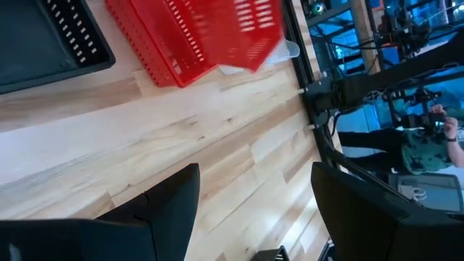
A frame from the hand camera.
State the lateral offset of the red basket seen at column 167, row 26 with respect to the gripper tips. That's 11.2 cm left.
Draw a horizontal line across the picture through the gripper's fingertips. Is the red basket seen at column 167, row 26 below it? No.
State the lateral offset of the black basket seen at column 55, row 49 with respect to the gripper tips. That's 20.1 cm left.
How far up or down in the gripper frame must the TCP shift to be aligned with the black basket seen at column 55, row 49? Move 5.4 cm up.
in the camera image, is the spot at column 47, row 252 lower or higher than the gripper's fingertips In the camera image, the spot at column 47, row 252 appears lower than the gripper's fingertips.
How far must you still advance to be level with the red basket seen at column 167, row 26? 28.7 cm forward.
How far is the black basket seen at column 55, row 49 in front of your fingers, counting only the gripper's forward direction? 16.5 cm.
